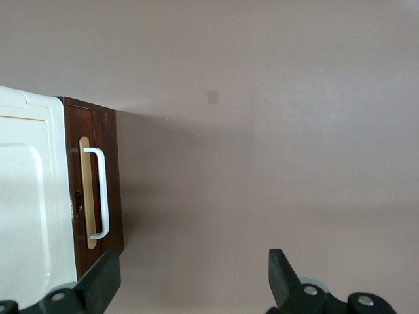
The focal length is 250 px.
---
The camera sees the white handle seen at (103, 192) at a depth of fifty centimetres.
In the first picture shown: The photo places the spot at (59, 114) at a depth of thirty-nine centimetres.
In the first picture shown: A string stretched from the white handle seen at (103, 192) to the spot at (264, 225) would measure thirty-seven centimetres.
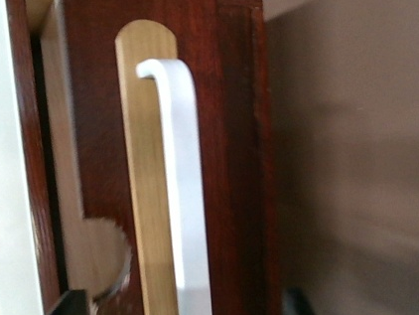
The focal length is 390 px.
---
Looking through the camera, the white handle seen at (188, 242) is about sixteen centimetres away.
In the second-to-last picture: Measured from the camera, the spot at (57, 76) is fifty-eight centimetres away.
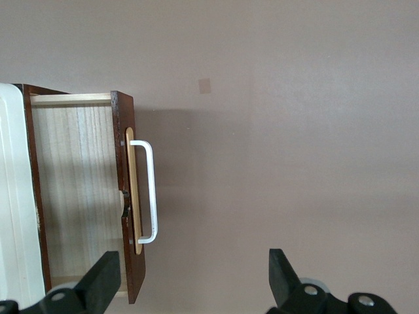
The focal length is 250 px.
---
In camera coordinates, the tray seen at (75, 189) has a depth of forty-two centimetres.
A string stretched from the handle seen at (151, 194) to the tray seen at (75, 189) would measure thirteen centimetres.
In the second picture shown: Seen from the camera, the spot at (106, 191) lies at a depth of seventeen centimetres.
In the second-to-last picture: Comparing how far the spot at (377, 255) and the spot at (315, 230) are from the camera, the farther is the spot at (315, 230).
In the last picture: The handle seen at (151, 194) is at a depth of forty-one centimetres.
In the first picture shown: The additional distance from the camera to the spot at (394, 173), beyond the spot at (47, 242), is twenty-four centimetres.
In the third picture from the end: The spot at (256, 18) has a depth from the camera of fifty-six centimetres.
